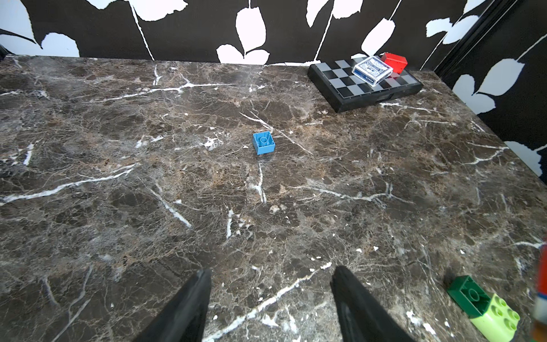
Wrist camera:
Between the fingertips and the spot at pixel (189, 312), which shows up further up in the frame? the fingertips
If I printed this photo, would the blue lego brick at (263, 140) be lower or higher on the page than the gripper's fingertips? higher
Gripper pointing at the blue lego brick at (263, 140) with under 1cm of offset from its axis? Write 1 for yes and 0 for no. 0
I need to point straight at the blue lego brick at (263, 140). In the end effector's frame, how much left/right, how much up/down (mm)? left: 10, then down: 31
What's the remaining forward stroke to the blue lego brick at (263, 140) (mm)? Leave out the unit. 269
